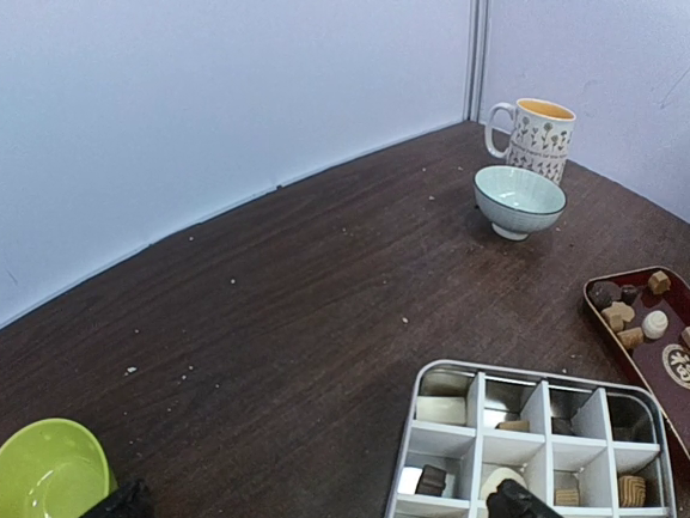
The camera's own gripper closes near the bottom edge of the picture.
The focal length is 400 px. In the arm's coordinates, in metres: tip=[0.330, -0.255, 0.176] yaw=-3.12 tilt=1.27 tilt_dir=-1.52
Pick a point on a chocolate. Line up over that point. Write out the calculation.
Chocolate: at (431, 485)
Where the gripper would land: below the picture
Gap right in the picture ≈ 0.055 m
Gap up in the picture ≈ 0.057 m
Picture right, in the arm's axes = (cos(yaw), sin(yaw)) = (cos(-3.12), sin(-3.12)) = (-1.000, -0.022)
Picture up, in the arm's axes = (-sin(yaw), cos(yaw)) = (0.022, -1.000)
Move = gap right × picture right + gap up × picture up = 0.055 × (-1.000, -0.022) + 0.057 × (0.022, -1.000) = (-0.054, -0.058) m
Goal = tip + move = (0.330, -0.255) + (-0.054, -0.058) = (0.276, -0.313) m
Distance to move = √((-0.054)² + (-0.058)²) = 0.079 m
Lined up before moving (within 0.02 m)? 0.079 ≥ 0.02, so no
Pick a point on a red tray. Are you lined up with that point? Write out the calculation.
Red tray: at (657, 365)
Where the gripper would land: below the picture
Gap right in the picture ≈ 0.305 m
Gap up in the picture ≈ 0.140 m
Picture right, in the arm's axes = (cos(yaw), sin(yaw)) = (cos(-3.12), sin(-3.12)) = (-1.000, -0.022)
Picture up, in the arm's axes = (-sin(yaw), cos(yaw)) = (0.022, -1.000)
Move = gap right × picture right + gap up × picture up = 0.305 × (-1.000, -0.022) + 0.140 × (0.022, -1.000) = (-0.302, -0.147) m
Goal = tip + move = (0.330, -0.255) + (-0.302, -0.147) = (0.028, -0.402) m
Distance to move = √((-0.302)² + (-0.147)²) = 0.336 m
Lined up (within 0.02 m)? 0.336 ≥ 0.02, so no
